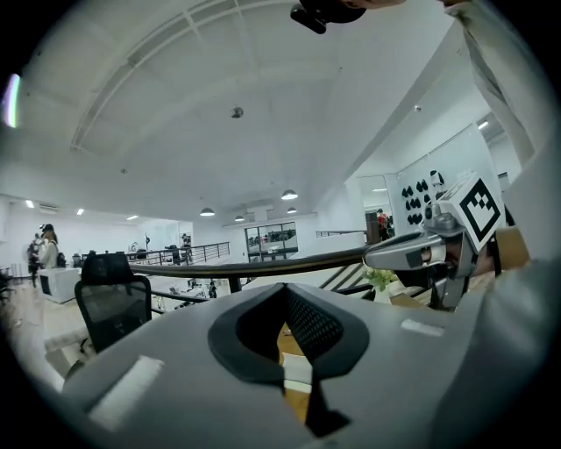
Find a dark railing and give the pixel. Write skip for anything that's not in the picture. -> (262, 264)
